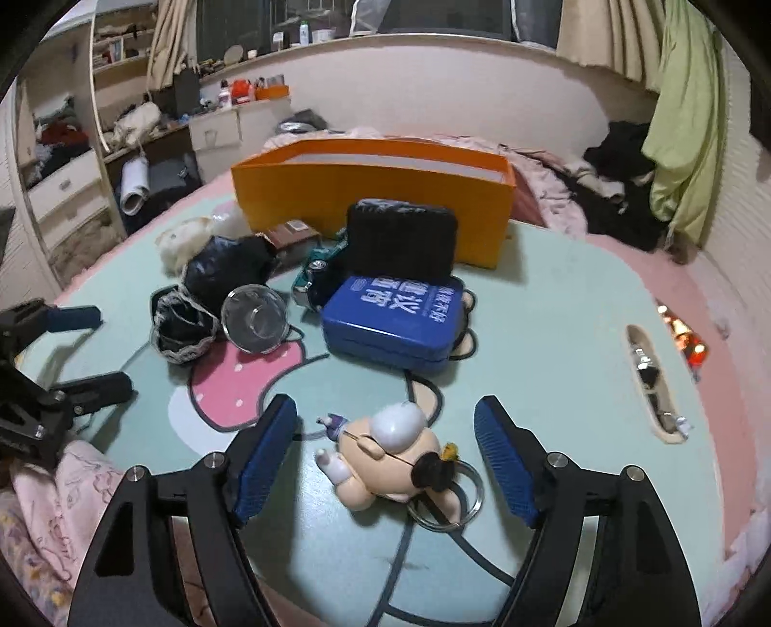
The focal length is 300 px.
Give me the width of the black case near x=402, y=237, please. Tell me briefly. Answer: About 5.6 cm, judging by the image.
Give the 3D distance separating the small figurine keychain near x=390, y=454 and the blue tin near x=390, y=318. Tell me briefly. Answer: ~6.5 cm
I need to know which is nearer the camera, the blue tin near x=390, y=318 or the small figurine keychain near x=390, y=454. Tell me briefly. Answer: The small figurine keychain is nearer the lens.
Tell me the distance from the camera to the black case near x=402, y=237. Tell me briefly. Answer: Around 14.5 cm.
